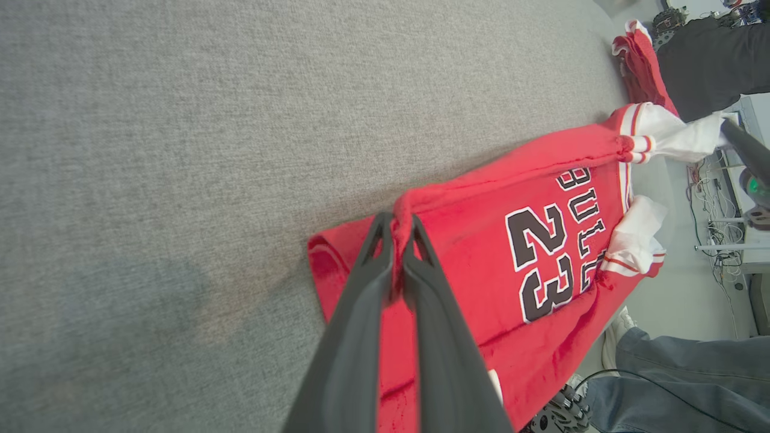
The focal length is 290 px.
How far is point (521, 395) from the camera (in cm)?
19.1
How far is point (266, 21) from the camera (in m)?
0.142
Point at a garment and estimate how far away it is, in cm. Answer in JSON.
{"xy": [522, 218], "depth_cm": 22.5}
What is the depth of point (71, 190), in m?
0.096
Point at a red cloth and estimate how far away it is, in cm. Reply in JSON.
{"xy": [632, 46], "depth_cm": 38.8}
